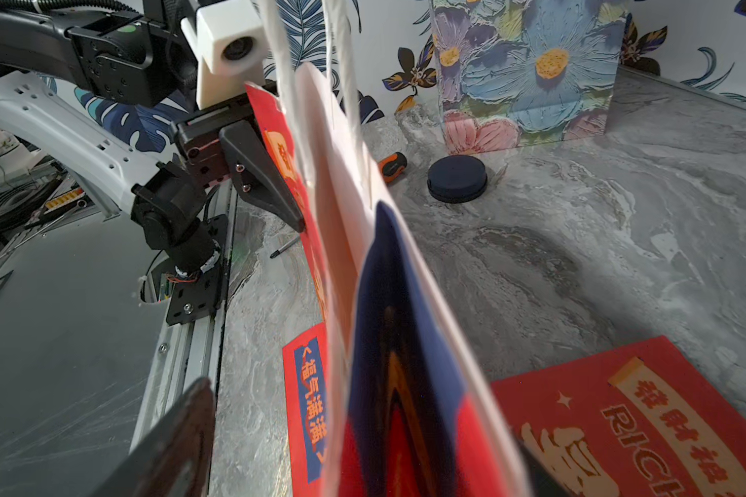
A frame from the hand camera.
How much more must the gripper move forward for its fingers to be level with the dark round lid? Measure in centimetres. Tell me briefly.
Still 39cm.
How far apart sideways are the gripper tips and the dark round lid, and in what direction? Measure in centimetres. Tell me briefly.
18cm right, roughly.
